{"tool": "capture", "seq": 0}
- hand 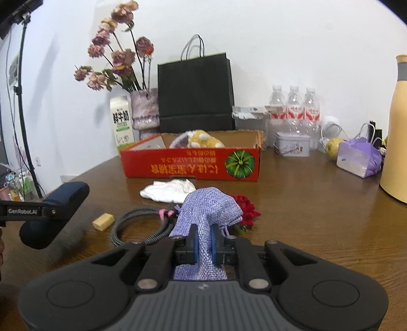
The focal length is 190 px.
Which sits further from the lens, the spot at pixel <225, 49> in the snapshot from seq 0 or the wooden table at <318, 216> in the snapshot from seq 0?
the spot at pixel <225, 49> in the snapshot from seq 0
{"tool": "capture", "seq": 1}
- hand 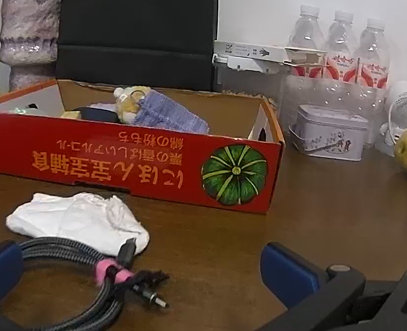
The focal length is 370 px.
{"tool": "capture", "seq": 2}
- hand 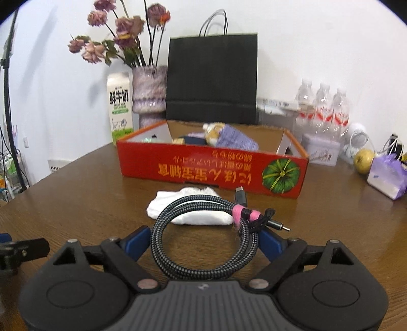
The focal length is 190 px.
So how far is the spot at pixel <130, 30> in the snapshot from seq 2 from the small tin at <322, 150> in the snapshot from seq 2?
~59.1cm
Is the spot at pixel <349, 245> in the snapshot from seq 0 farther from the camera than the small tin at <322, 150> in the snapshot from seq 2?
no
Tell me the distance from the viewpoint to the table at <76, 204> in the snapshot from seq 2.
~25.6cm
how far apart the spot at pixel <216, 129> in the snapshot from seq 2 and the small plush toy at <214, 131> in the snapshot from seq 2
~0.8cm
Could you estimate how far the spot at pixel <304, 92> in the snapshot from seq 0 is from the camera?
~54.9cm
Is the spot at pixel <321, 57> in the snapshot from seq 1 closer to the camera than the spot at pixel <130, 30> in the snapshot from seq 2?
no
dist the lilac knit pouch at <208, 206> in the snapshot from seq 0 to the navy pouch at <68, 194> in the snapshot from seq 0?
~21.2cm
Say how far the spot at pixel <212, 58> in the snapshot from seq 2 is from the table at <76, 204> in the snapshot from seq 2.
~45.9cm
